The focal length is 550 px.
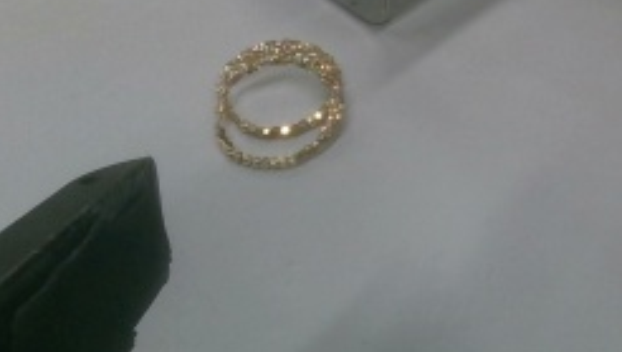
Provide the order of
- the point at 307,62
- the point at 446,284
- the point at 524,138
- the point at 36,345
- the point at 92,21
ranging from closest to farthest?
the point at 36,345
the point at 446,284
the point at 524,138
the point at 307,62
the point at 92,21

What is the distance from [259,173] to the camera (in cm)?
17.3

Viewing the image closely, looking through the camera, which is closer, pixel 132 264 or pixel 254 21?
pixel 132 264

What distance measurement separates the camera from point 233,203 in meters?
0.168

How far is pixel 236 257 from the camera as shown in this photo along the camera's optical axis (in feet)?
0.517

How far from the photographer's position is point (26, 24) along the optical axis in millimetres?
230

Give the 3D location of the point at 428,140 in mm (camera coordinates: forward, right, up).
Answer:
(171, 38, 11)

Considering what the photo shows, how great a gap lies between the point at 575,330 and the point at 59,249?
119 mm

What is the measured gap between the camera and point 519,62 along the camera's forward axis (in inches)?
7.24

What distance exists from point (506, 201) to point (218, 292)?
85 millimetres

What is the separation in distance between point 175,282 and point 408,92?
94 mm

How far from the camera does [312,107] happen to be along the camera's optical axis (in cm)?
18.5

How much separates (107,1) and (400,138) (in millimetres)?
141

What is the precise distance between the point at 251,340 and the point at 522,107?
110mm

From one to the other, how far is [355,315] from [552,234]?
0.059m

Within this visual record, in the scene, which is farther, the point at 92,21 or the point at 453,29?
the point at 92,21

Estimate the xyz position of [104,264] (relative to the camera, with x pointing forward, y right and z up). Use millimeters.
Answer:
(76, -27, -11)

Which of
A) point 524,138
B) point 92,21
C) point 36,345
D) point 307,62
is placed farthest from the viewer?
point 92,21

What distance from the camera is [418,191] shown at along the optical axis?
161 millimetres

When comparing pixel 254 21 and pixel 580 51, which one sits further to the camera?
pixel 254 21

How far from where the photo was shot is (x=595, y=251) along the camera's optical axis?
0.468 ft

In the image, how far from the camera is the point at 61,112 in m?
0.199

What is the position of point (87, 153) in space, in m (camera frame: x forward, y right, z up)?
(0.187, -0.072, 0.008)
